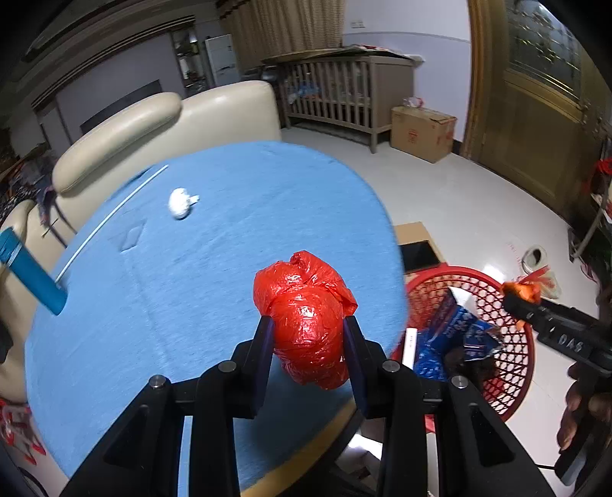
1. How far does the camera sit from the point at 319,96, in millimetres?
1784 mm
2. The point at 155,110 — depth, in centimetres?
50.3 cm
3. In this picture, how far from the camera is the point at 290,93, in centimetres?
200.2 cm
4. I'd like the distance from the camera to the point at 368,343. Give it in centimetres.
9.1 cm
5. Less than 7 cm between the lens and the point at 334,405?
No
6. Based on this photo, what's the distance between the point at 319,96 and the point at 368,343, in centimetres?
230.9 cm
